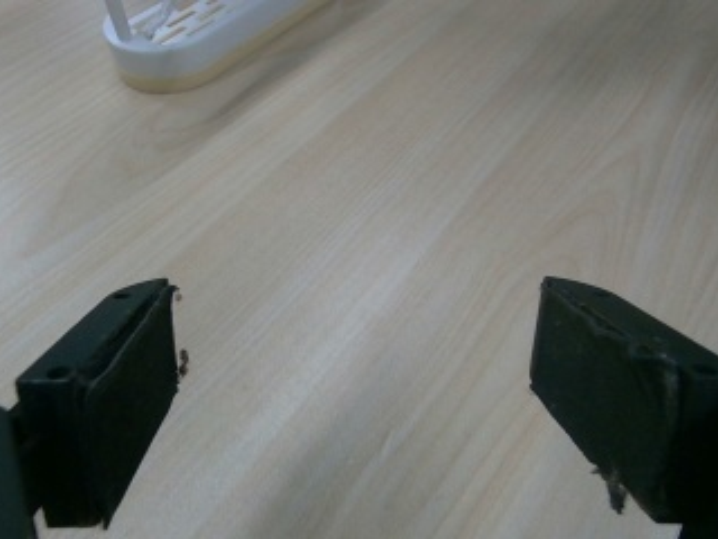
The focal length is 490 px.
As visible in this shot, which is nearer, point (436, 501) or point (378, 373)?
point (436, 501)

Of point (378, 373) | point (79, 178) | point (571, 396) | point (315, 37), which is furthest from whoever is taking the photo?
point (315, 37)

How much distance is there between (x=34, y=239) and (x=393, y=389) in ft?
0.53

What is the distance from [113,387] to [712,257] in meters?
0.22

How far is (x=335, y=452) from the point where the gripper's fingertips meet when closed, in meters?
0.06

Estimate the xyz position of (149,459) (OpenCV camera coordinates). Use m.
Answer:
(-0.066, 0.060, 0.148)

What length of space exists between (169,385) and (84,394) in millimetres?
28

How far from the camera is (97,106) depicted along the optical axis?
0.817 ft

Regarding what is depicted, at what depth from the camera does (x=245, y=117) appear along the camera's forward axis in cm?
24.6

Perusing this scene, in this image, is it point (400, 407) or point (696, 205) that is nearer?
point (400, 407)

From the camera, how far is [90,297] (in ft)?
0.59

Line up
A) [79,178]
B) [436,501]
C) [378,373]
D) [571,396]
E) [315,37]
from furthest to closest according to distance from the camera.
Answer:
[315,37] → [79,178] → [378,373] → [436,501] → [571,396]

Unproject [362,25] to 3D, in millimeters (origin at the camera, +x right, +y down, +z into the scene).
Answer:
(2, -150, 300)

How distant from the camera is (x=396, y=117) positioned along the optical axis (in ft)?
0.82

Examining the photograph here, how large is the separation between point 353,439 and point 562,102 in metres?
0.20

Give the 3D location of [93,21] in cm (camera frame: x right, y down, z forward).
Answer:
(-17.2, -16.1, 29.9)

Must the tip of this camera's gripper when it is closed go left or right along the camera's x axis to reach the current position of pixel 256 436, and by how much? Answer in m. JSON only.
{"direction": "left", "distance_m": 0.032}

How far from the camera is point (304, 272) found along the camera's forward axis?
191 mm

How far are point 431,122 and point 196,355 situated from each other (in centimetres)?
16.0

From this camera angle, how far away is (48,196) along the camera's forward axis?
210mm

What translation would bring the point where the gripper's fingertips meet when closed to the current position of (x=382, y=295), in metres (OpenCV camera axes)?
(0.009, 0.002, 0.073)

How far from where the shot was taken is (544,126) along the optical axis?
248 mm

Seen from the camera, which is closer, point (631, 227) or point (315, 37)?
point (631, 227)

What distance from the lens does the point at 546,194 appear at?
22.1cm

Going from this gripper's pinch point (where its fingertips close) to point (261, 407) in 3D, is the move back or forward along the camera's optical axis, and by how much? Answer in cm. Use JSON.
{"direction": "forward", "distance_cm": 4.6}

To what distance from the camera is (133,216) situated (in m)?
0.20

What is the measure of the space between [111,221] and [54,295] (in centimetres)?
4.0
